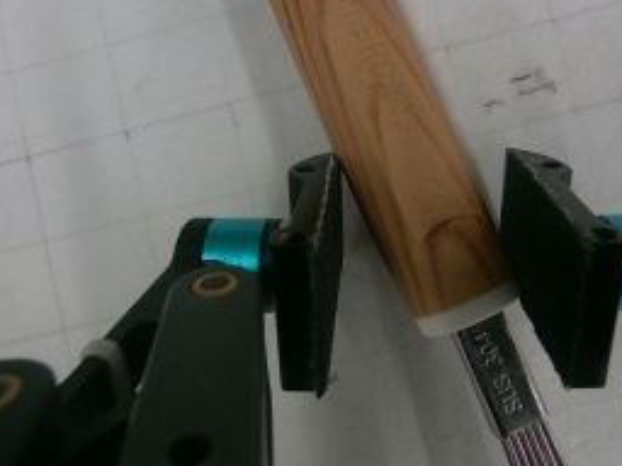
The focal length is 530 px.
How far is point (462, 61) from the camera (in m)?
0.112
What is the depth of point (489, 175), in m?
0.111
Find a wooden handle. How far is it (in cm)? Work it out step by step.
Pixel: (346, 32)
Edges: (322, 116), (426, 70)
Size in the image = sqrt((426 - 322)**2 + (116 - 70)**2) = 114 px
Physical size ~ 2.1 cm
Distance from the camera = focal length * physical size / size in the image = 530 * 2.1 / 114 = 9.8 cm
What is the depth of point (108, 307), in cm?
11.5
